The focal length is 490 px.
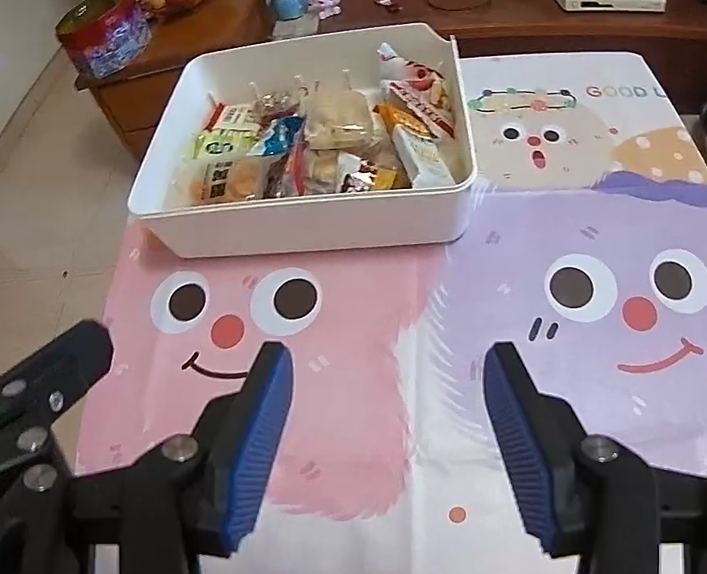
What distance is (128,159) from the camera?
161.3cm

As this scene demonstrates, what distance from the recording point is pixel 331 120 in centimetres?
44.2

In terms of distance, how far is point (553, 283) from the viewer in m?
0.40

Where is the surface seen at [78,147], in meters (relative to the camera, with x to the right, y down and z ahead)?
(-1.148, -0.536, 1.738)

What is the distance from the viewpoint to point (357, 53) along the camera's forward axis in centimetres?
51.3

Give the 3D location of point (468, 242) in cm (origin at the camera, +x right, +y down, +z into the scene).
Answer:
(10.5, -3.9, 43.5)

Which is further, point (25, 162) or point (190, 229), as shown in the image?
point (25, 162)

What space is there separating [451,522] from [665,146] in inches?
17.32

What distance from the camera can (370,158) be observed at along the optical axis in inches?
17.84

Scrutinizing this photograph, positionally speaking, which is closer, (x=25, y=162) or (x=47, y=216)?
(x=47, y=216)

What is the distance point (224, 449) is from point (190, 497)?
0.01 metres

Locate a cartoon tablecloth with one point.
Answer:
(610, 396)

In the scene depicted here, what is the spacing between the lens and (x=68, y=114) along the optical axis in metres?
1.90

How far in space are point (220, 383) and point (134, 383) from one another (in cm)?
9.3

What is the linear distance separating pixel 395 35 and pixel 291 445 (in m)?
0.43

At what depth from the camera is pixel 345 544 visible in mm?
331

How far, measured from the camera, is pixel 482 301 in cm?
40.6

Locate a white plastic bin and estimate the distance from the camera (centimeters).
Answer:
[306, 228], 42.0 centimeters

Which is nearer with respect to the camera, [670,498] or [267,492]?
[670,498]
